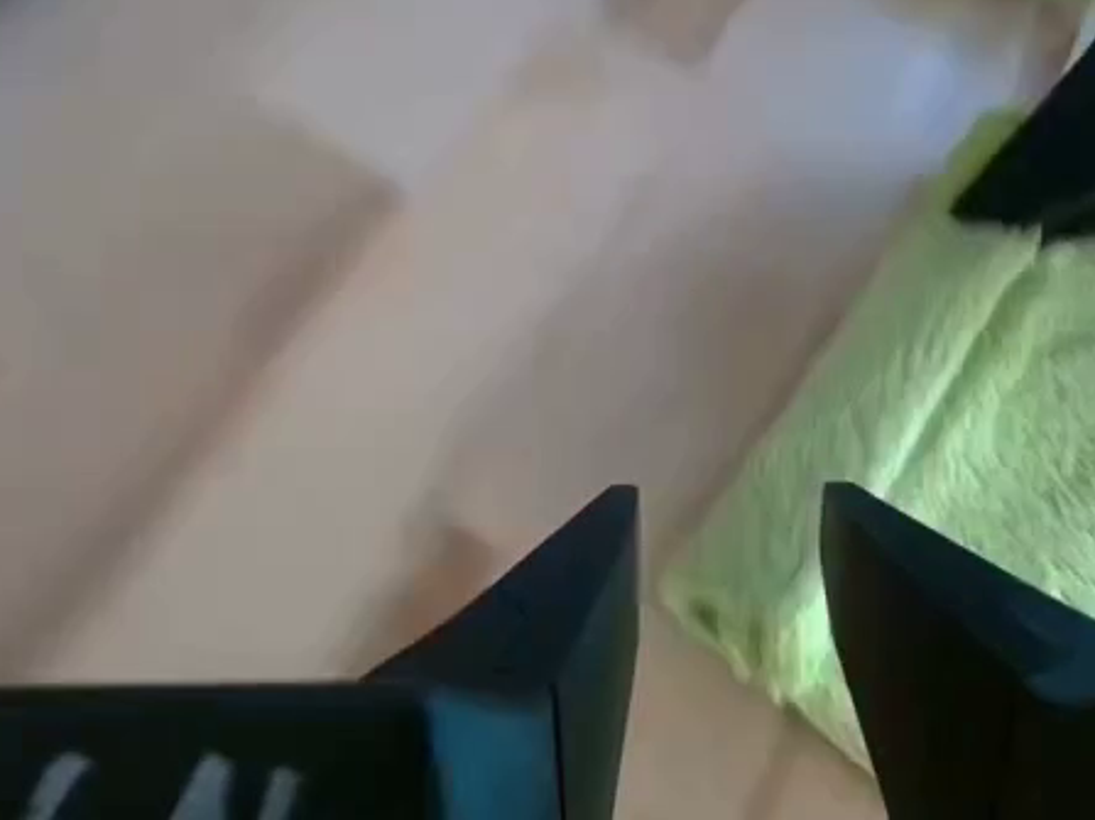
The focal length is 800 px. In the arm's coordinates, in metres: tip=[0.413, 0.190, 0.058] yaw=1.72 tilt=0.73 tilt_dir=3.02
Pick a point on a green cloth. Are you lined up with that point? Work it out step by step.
Green cloth: at (1010, 400)
Where the gripper would land if lowered straight down: (631, 568)
Gap right in the picture: about 0.102 m
Gap up in the picture: about 0.046 m
Picture right, in the arm's axes = (cos(yaw), sin(yaw)) = (cos(1.72), sin(1.72)) = (-0.149, 0.989)
Picture up, in the arm's axes = (-sin(yaw), cos(yaw)) = (-0.989, -0.149)
Move = gap right * picture right + gap up * picture up = 0.102 * (-0.149, 0.989) + 0.046 * (-0.989, -0.149) = (-0.061, 0.094) m
Goal = tip + move = (0.413, 0.190) + (-0.061, 0.094) = (0.352, 0.284) m
Distance to move = sqrt((-0.061)^2 + 0.094^2) = 0.112 m
Lined up (within 0.02 m)? 0.112 >= 0.02, so no
